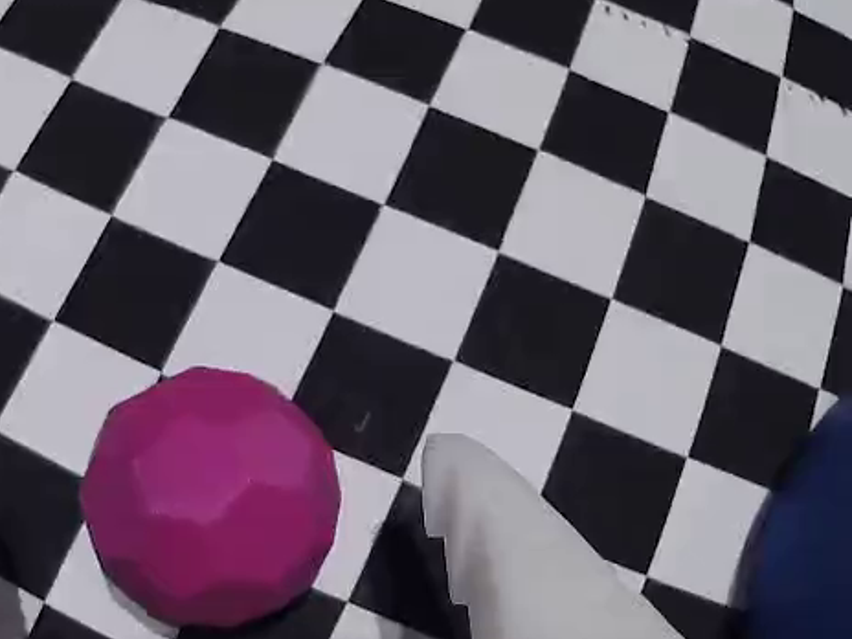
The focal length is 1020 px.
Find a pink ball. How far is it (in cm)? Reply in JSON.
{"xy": [210, 491], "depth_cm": 11.5}
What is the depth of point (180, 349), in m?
0.155
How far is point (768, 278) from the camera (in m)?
0.160
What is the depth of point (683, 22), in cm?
18.1
